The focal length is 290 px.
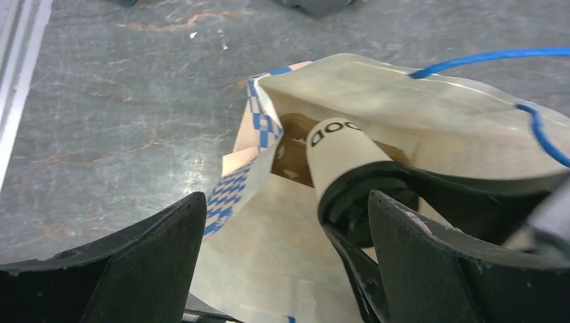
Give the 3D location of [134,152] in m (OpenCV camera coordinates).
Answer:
(-0.214, -0.014, 0.398)

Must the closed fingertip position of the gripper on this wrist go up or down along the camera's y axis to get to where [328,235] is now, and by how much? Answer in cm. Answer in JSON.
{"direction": "down", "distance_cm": 4.0}

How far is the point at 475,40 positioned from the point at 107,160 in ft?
1.985

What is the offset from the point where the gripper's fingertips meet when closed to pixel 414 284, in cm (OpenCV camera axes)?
(4.3, 2.1, -5.5)

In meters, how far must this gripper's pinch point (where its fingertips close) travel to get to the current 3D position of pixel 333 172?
0.100

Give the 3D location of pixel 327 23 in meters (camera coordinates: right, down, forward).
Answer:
(0.057, -0.213, 0.444)

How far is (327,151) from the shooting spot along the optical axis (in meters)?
0.272

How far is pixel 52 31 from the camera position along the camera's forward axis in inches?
15.15

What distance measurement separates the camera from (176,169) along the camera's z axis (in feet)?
1.334

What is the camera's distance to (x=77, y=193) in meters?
0.387

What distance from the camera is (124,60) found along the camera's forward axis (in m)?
0.397

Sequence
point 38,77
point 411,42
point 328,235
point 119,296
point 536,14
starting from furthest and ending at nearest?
1. point 536,14
2. point 411,42
3. point 38,77
4. point 328,235
5. point 119,296

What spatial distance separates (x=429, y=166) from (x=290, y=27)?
282 millimetres

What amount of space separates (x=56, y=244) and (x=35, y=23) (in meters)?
0.296

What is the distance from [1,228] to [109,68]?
0.249m

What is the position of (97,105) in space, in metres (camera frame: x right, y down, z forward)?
(-0.261, -0.077, 0.391)

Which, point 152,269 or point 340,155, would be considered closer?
point 152,269

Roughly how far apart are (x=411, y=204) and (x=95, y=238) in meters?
0.400

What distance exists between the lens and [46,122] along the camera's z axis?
38.2 cm

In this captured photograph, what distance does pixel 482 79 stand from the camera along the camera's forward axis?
1.598 ft

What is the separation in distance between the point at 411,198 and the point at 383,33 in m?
0.330

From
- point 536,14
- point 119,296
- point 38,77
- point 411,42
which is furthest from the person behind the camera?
point 536,14

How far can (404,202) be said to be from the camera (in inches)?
9.03

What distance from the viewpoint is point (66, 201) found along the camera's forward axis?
384mm

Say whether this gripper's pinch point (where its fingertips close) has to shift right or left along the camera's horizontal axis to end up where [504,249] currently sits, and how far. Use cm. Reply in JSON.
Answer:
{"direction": "right", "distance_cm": 5.9}

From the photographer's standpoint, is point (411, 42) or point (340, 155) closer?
point (340, 155)

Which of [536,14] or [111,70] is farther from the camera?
[536,14]
